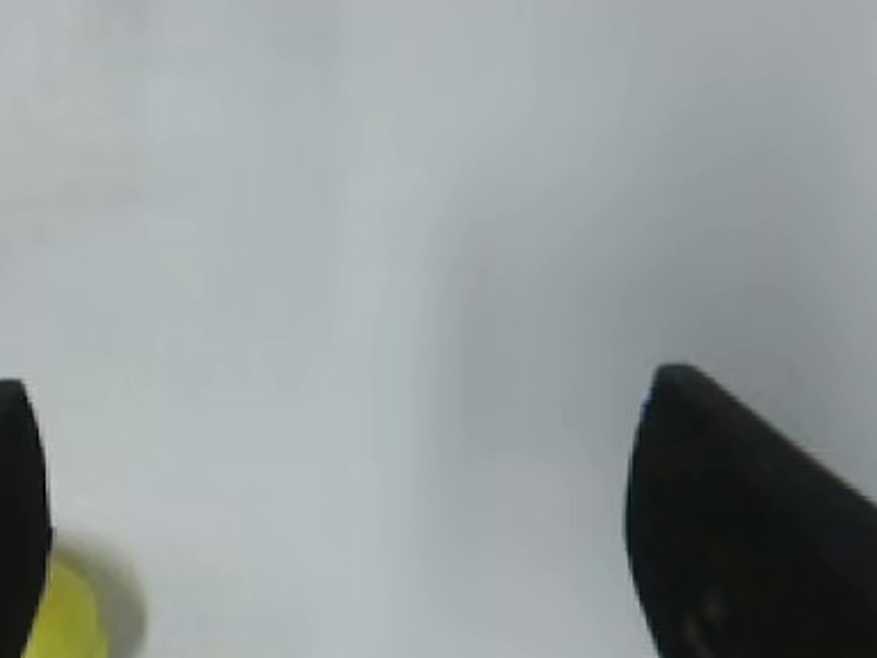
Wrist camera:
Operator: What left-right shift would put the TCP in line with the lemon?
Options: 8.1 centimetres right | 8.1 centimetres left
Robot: 8.1 centimetres left
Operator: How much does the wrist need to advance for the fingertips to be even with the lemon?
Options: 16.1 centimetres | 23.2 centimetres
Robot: 16.1 centimetres
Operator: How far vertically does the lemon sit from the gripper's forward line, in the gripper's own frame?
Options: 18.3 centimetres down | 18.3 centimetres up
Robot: 18.3 centimetres down
